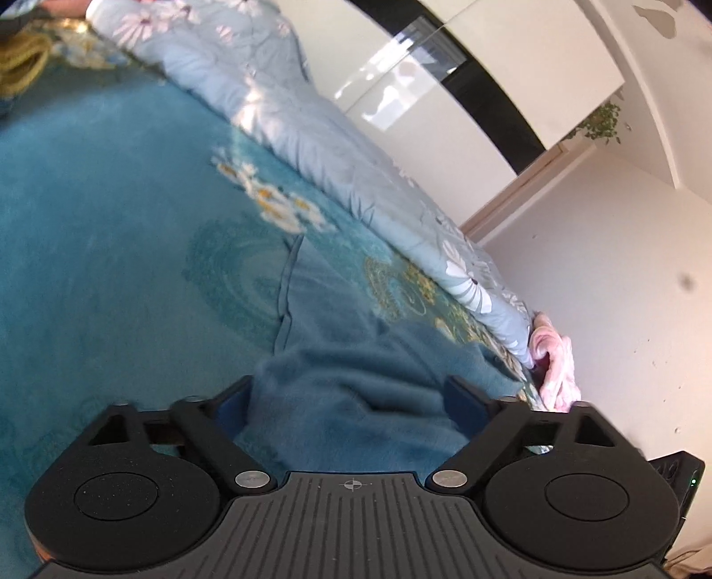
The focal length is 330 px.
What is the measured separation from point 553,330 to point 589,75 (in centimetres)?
185.6

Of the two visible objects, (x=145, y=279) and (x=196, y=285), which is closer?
(x=145, y=279)

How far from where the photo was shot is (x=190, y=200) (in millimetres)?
301

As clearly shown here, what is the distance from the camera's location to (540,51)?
130.1cm

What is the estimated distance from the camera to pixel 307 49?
4.496 ft

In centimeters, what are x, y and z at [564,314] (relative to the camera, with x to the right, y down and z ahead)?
(166.6, 6.7, 224.4)

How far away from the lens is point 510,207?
10.976 ft

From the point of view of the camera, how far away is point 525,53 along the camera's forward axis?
132.5 centimetres

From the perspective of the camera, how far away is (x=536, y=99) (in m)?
1.506

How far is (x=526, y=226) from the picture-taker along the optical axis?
3084 millimetres

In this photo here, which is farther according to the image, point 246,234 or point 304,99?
point 304,99

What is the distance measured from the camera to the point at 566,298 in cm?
230.0

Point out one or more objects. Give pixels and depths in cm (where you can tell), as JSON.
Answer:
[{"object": "teal floral blanket", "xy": [111, 232], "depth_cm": 20.0}, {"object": "pink garment", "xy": [556, 370], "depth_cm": 83.1}, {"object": "blue fleece garment", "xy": [347, 383]}]

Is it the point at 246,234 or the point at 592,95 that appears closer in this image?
the point at 246,234

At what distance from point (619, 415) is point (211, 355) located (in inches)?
89.91

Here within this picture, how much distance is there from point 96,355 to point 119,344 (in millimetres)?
18

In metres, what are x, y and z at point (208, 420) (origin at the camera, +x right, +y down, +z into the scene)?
(-0.040, 0.032, 0.084)

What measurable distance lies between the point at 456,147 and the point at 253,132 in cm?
158.7
